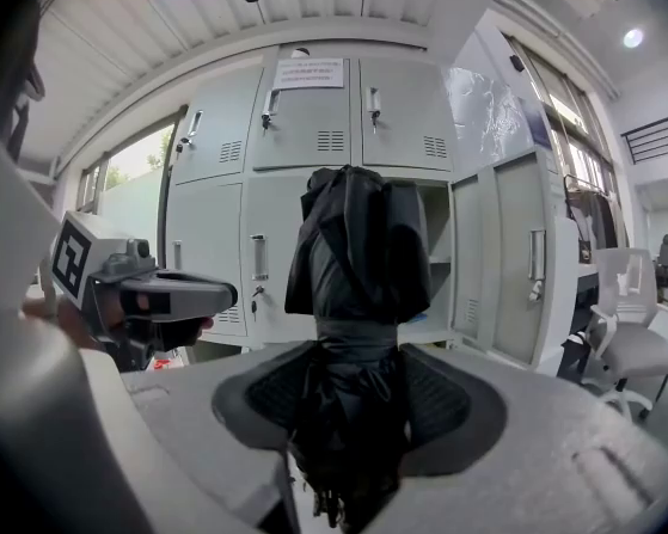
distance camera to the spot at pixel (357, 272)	95mm
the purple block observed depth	Not in view
